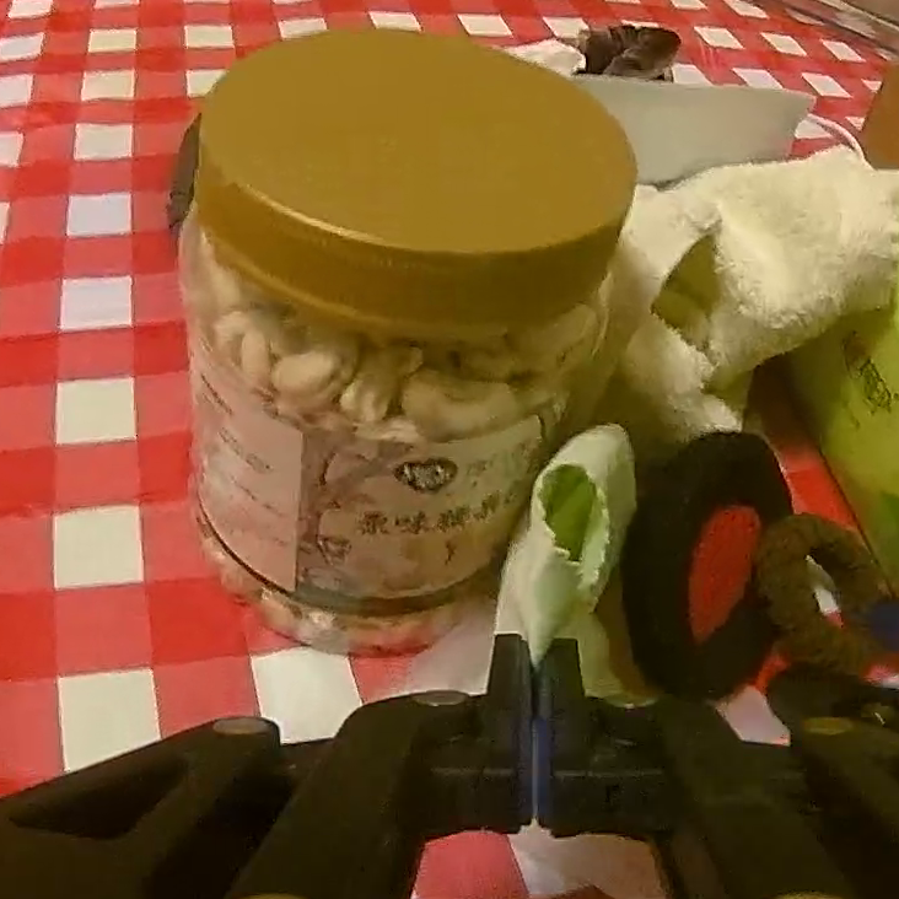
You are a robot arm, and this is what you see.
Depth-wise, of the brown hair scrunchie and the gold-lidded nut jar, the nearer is the gold-lidded nut jar.
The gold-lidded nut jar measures 0.087m across.
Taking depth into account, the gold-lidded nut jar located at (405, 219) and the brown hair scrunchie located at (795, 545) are 0.158m apart.
